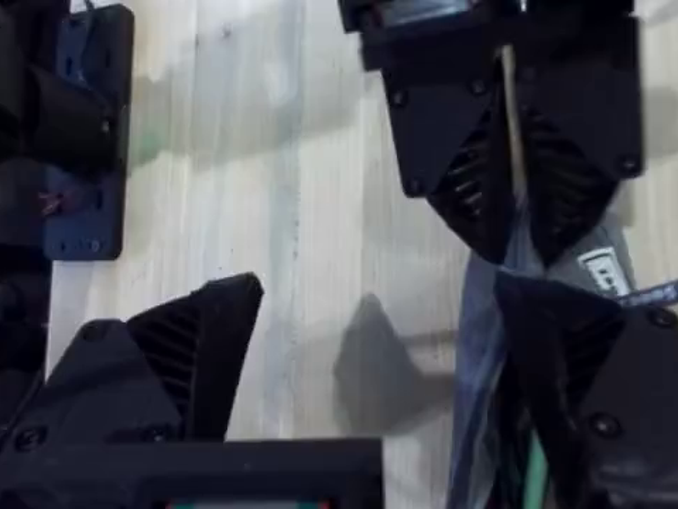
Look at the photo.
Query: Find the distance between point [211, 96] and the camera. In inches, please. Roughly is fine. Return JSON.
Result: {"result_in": 15}
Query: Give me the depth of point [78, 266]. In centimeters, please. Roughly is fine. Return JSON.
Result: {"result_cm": 42}
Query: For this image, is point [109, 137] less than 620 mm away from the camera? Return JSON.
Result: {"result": true}
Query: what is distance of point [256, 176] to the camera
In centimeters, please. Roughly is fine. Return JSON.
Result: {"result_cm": 36}
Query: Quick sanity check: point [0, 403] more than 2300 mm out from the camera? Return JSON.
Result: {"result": false}
